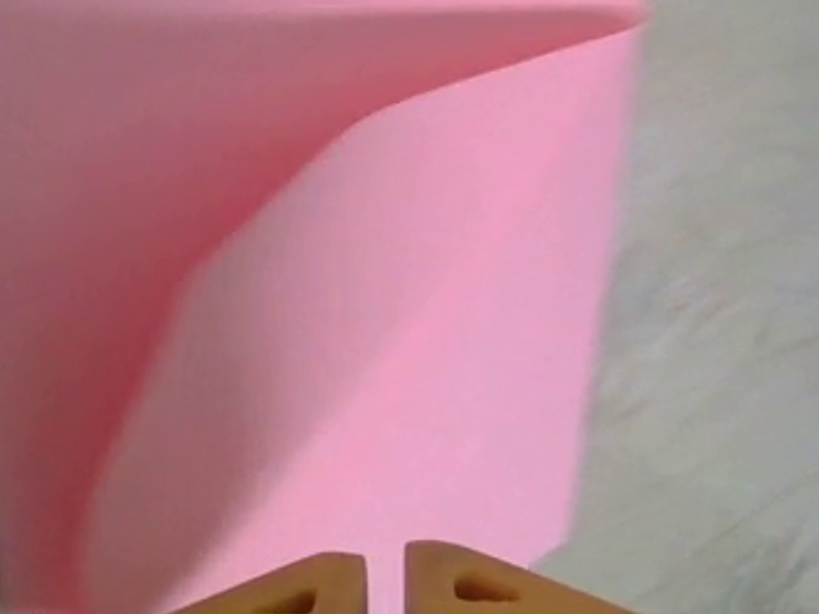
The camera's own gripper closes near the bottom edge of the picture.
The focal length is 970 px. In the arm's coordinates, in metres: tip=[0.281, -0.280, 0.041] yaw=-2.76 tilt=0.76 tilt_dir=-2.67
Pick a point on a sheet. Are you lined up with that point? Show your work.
Sheet: at (334, 366)
Going straight down, the gripper lands at: (228, 472)
Gap right in the picture ≈ 0.016 m
Gap up in the picture ≈ 0.009 m
Picture right, in the arm's axes = (cos(yaw), sin(yaw)) = (cos(-2.76), sin(-2.76)) = (-0.928, -0.372)
Picture up, in the arm's axes = (-sin(yaw), cos(yaw)) = (0.372, -0.928)
Move = gap right × picture right + gap up × picture up = 0.016 × (-0.928, -0.372) + 0.009 × (0.372, -0.928) = (-0.012, -0.014) m
Goal = tip + move = (0.281, -0.280) + (-0.012, -0.014) = (0.269, -0.294) m
Length of the move = √((-0.012)² + (-0.014)²) = 0.018 m
Lined up (within 0.02 m)? 0.018 < 0.02, so yes
